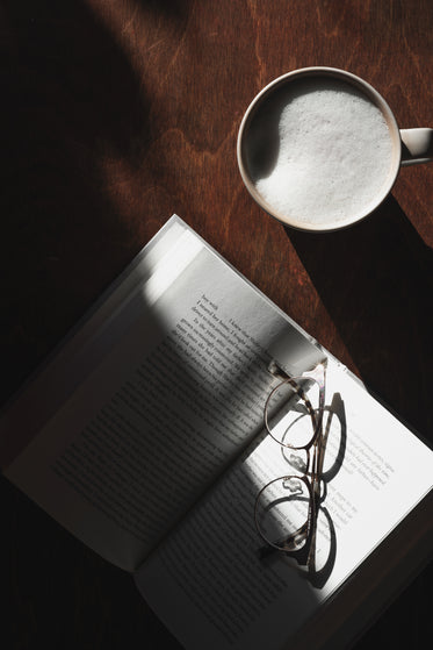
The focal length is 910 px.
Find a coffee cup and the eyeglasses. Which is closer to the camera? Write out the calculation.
Coffee cup: pixel (323, 149), depth ≈ 54.8 cm
Eyeglasses: pixel (305, 461), depth ≈ 62.2 cm
Compare the depths: 54.8 < 62.2
Answer: coffee cup
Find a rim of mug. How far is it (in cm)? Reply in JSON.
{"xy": [365, 91], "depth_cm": 54.7}
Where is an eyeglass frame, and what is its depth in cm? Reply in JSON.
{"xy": [315, 471], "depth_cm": 61.8}
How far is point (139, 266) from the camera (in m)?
0.624
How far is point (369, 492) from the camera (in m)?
0.600
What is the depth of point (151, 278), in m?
0.619
